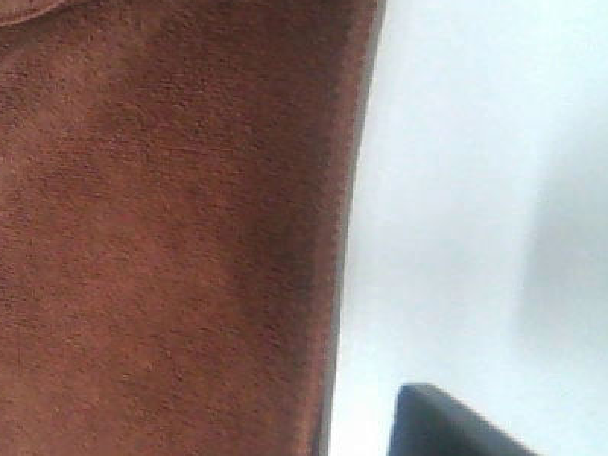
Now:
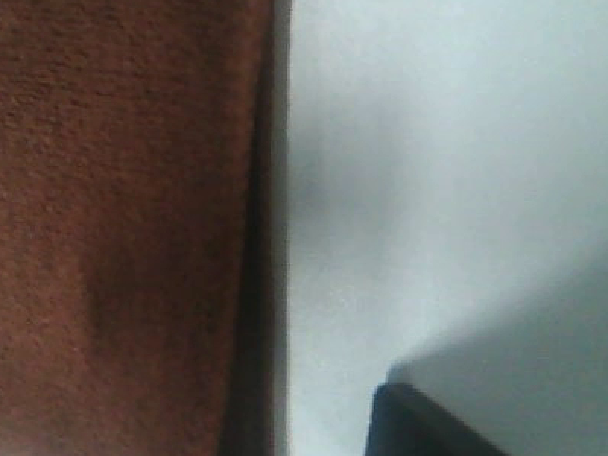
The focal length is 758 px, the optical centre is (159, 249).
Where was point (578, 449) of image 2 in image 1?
out of view
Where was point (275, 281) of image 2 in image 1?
out of view
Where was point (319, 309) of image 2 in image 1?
out of view
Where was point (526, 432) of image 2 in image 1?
out of view
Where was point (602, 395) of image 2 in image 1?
out of view
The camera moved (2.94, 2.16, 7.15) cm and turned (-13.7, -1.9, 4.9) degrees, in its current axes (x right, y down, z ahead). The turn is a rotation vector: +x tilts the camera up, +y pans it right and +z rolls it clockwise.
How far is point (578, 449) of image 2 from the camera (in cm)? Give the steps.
Match in image 1: out of view, so can't triangulate
Depth ≈ 11.8 cm
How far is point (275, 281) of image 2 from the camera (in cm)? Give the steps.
Match in image 1: out of view, so can't triangulate
Depth ≈ 13.2 cm
